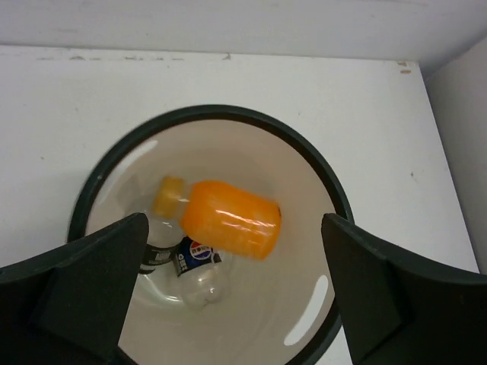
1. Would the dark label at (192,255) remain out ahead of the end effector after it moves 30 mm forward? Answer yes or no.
Yes
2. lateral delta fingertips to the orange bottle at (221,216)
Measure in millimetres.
About 16 mm to the left, I think.
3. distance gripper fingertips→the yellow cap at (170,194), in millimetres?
approx 130 mm
